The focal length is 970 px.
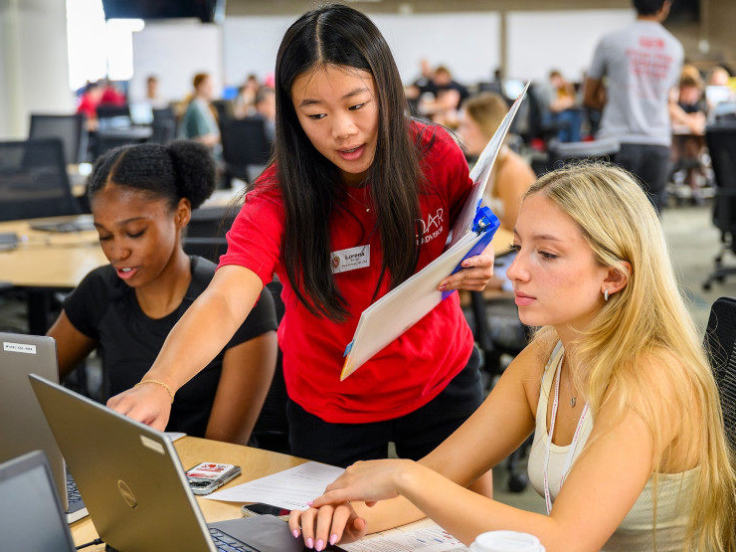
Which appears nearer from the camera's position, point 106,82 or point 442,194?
point 442,194

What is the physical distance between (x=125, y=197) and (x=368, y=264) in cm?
66

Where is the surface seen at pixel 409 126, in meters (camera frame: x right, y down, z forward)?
(0.07, -0.26, 1.68)

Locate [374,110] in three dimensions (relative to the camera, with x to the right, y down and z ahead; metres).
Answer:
(0.01, -0.26, 1.56)

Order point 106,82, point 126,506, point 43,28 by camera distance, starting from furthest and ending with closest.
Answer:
1. point 106,82
2. point 43,28
3. point 126,506

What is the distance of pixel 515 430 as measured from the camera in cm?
147

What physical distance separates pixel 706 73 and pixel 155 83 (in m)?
9.04

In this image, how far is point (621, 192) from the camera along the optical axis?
53.0 inches

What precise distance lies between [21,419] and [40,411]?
0.12ft

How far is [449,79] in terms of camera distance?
14.1 metres

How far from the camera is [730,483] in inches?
50.9

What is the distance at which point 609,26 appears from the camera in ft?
59.7

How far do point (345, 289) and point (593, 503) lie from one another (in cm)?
68

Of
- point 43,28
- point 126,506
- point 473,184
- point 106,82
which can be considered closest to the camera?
point 126,506

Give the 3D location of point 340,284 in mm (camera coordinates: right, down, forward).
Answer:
(-48, 16, 1713)

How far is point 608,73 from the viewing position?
4865mm

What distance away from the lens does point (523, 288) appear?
1.34 meters

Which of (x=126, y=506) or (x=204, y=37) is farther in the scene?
(x=204, y=37)

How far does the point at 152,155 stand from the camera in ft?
7.05

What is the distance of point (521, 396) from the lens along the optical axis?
1468 millimetres

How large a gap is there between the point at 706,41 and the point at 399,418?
1751 centimetres

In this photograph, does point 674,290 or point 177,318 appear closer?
point 674,290

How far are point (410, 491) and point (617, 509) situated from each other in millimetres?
249
